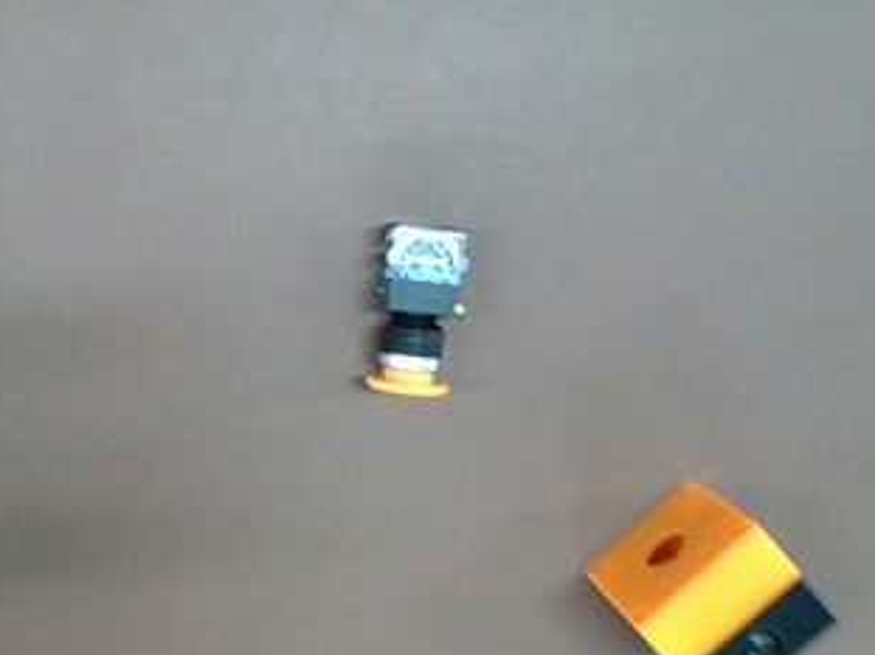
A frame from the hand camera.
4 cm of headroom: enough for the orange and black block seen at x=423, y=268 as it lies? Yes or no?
yes
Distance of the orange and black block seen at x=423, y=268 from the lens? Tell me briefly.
Somewhere near 49.2 cm.
